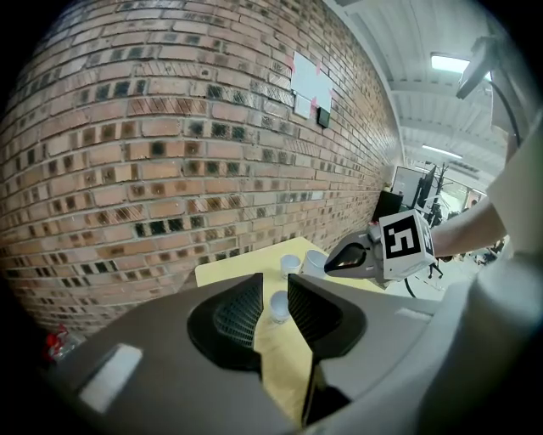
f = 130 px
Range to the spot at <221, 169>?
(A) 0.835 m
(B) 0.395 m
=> (B)
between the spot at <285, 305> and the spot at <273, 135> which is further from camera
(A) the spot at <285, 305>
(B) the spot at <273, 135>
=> (B)
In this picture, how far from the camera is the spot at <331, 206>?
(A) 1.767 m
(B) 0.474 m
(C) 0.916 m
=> (C)
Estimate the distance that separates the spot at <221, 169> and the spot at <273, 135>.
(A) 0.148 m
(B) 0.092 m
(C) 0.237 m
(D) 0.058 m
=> (C)
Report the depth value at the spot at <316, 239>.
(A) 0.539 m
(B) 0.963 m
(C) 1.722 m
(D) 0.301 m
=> (B)
